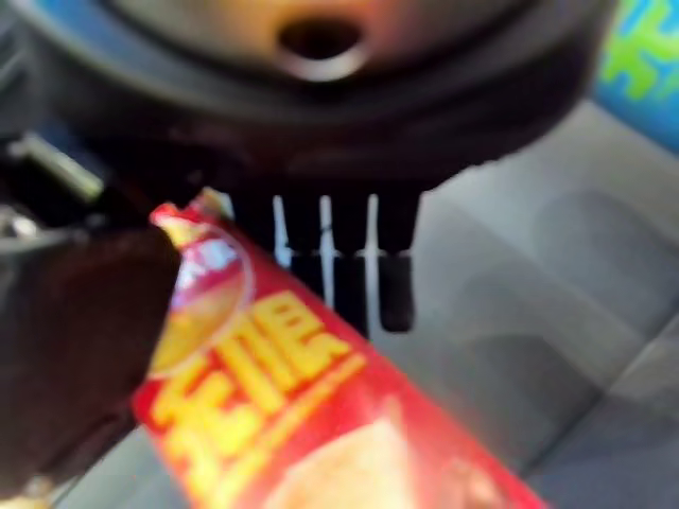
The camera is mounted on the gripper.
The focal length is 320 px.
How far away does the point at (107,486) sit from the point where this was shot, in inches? 9.1 inches.
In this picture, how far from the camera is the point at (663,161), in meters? 0.210 meters.
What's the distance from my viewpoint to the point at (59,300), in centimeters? 6.2 centimeters.
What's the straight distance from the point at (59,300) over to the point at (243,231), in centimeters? 4.7 centimeters.
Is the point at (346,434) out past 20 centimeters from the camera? No.
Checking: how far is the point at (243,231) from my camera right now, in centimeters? 9.8 centimeters.
